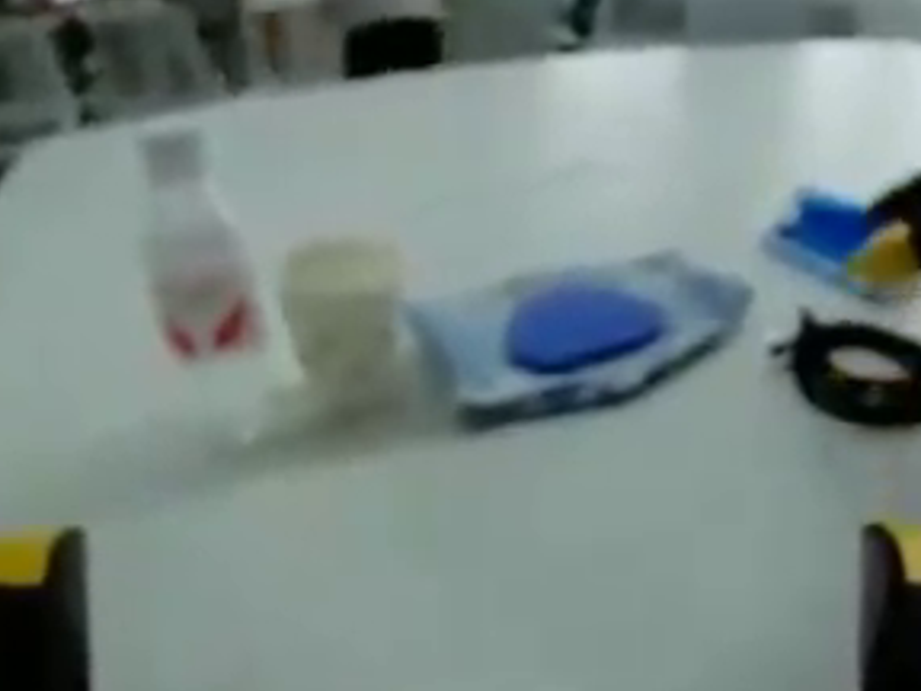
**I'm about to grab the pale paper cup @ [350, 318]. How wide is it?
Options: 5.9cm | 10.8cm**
5.9cm

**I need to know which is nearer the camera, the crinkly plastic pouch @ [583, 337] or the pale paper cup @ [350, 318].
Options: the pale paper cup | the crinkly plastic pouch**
the pale paper cup

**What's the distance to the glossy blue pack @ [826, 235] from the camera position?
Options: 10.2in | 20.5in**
20.5in

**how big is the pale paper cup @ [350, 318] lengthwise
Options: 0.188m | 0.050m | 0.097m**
0.097m

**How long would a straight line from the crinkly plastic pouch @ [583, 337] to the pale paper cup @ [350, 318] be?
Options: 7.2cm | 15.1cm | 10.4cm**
15.1cm

